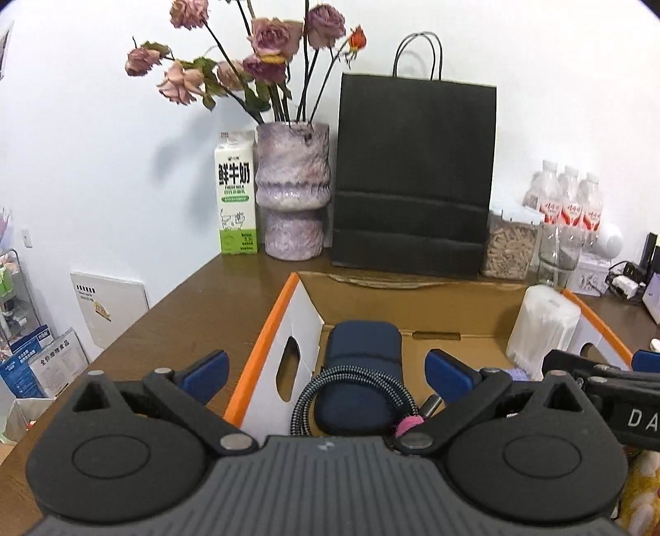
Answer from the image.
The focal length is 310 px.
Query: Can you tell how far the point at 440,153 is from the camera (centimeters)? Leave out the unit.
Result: 43.9
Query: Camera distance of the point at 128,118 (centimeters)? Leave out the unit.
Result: 61.0
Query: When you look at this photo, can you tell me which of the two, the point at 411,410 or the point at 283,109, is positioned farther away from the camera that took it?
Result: point at 283,109
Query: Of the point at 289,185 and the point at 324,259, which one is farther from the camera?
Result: point at 324,259
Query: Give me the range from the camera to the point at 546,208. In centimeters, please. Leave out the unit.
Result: 47.4
